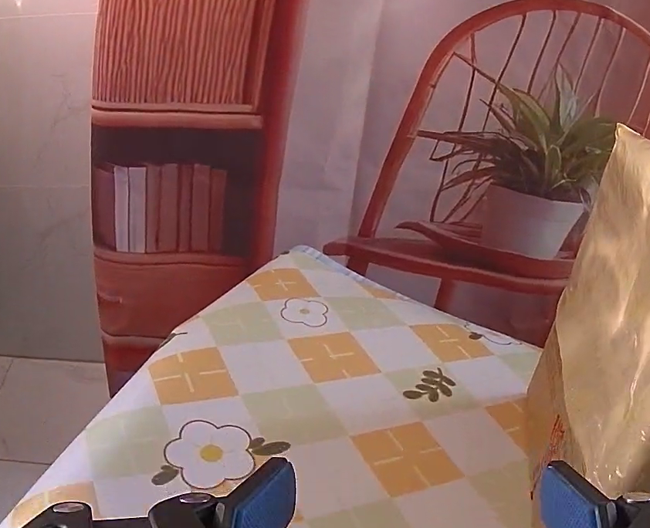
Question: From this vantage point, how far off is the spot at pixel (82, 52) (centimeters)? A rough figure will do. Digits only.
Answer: 84

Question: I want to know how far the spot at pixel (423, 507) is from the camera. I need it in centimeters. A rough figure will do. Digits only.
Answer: 32

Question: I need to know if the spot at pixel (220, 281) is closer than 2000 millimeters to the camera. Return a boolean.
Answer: True

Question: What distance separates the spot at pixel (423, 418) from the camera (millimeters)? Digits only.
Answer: 391

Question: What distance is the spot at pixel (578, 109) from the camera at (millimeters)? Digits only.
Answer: 633

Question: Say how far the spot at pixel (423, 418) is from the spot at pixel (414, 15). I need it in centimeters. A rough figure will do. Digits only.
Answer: 41

